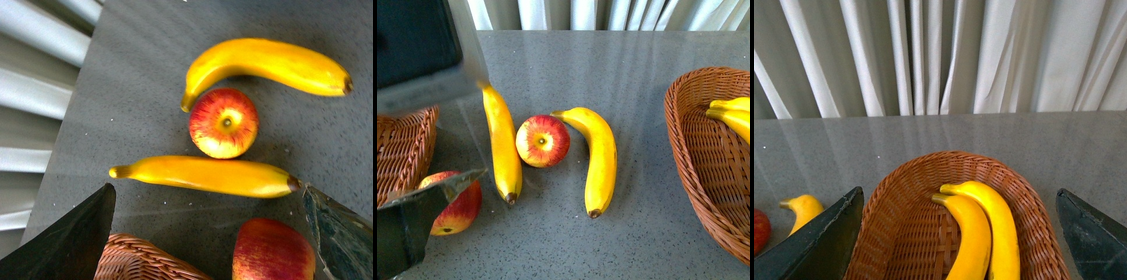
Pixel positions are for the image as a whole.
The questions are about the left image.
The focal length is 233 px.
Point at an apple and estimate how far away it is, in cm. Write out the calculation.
Position in the image: (274, 251)
Edges: (234, 249), (312, 249)
Span in the image = 312 - 234 = 78 px
Real span ≈ 6.3 cm
Depth = focal length · real span / span in the image = 233 · 6.3 / 78 = 18.8 cm
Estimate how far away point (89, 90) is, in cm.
49.7
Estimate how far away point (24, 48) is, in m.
0.46
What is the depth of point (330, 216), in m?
0.08
